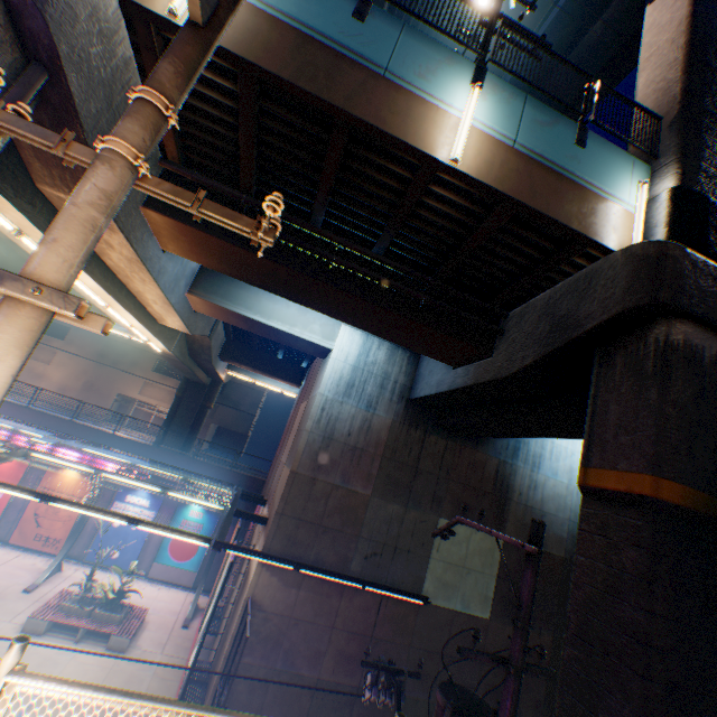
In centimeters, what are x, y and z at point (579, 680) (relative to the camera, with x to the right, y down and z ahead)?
(338, 491, 547)

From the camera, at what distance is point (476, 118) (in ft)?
22.5

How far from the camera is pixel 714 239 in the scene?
6.86 metres

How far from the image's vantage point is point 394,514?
45.2 ft

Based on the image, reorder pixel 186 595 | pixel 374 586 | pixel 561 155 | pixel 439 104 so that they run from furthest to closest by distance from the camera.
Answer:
pixel 186 595, pixel 374 586, pixel 561 155, pixel 439 104

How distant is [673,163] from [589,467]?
6.51 m

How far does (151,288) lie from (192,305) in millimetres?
3510

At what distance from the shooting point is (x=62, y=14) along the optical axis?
476cm

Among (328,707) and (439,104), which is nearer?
(439,104)

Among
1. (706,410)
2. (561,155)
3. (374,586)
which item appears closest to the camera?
(706,410)

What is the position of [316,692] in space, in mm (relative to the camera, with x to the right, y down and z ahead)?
(-1400, 11143, 11945)

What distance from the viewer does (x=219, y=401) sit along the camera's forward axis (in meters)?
43.4

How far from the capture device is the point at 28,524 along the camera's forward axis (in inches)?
792

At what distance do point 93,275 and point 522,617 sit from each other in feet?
40.5

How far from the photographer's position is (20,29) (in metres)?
4.75

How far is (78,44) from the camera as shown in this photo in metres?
5.13

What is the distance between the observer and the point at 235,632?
11695 millimetres

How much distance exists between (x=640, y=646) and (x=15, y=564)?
85.6 ft

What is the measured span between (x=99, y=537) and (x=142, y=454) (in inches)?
194

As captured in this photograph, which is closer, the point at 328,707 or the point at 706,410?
the point at 706,410

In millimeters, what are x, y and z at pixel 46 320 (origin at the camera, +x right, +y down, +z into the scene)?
(-1561, -188, 1794)

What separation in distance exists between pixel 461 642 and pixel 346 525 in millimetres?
6219

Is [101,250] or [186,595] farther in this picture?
[186,595]
